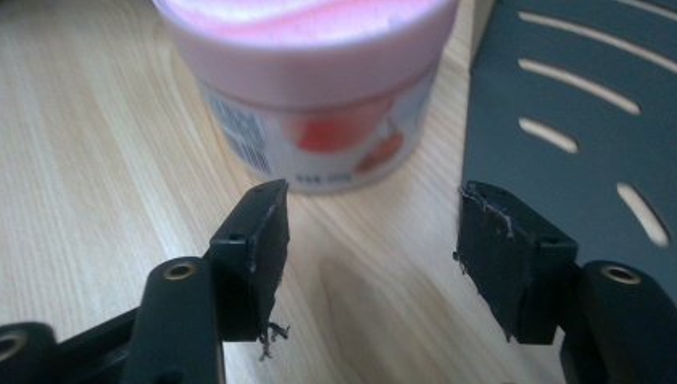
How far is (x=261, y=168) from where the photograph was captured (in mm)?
134

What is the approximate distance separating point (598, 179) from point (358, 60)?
11.4cm

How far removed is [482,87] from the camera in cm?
16.6

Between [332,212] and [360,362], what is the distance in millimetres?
54

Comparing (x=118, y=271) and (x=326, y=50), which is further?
(x=118, y=271)

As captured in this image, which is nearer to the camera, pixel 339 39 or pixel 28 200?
pixel 339 39

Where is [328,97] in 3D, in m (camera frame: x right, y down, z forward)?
(-0.003, -0.026, 0.095)

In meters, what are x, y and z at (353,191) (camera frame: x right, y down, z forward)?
(0.006, 0.000, 0.142)

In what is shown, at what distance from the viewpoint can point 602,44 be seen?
0.180m

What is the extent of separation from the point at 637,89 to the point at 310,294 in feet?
0.580

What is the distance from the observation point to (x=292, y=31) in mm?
84

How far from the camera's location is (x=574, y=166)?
142mm

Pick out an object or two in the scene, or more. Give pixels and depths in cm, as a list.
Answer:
- black tray [563,102]: 16.0 cm

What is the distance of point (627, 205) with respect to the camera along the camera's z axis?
0.433 feet

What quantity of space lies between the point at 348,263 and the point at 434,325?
3.5cm

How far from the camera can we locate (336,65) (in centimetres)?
8.7

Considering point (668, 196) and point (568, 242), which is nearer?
point (568, 242)

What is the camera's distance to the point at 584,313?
62mm
